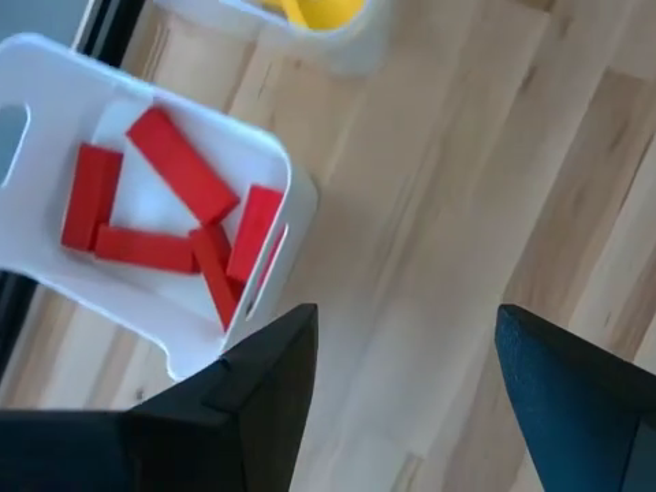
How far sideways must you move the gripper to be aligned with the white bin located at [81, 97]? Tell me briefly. 215 millimeters left, more or less.
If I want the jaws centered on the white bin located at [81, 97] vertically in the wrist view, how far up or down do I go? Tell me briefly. 51 millimeters up relative to the gripper axis.
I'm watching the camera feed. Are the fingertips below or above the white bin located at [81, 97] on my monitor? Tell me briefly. The fingertips appear below the white bin located at [81, 97] in the image.
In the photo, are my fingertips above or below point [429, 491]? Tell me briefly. The fingertips appear above point [429, 491] in the photo.
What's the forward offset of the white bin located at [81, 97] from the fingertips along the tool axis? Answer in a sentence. The white bin located at [81, 97] is 226 millimeters ahead.
